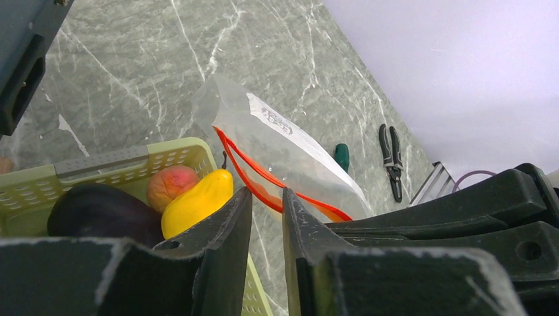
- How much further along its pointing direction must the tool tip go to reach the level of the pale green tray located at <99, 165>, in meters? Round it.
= 0.08
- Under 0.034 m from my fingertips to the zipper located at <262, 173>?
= Yes
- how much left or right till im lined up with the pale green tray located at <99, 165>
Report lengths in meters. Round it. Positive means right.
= -0.16
